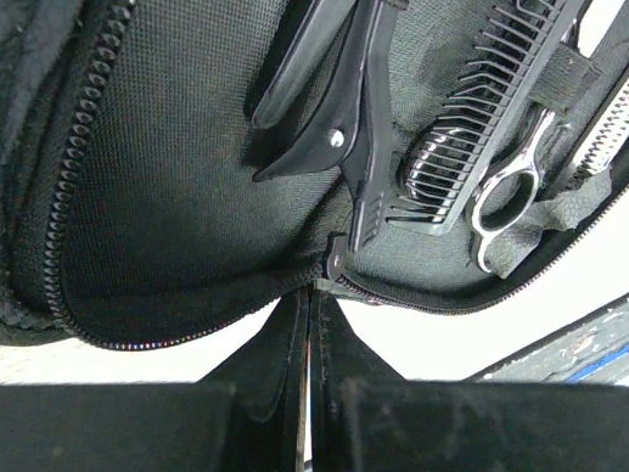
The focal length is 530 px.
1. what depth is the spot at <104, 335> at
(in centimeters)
11.7 cm, roughly.
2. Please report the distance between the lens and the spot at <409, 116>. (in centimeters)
It's 13.3 cm away.
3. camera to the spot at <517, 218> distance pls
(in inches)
6.9 in or so.
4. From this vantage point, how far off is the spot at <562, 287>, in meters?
0.247 m.
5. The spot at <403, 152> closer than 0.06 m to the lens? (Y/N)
N
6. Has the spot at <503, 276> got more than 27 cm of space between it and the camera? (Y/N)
N
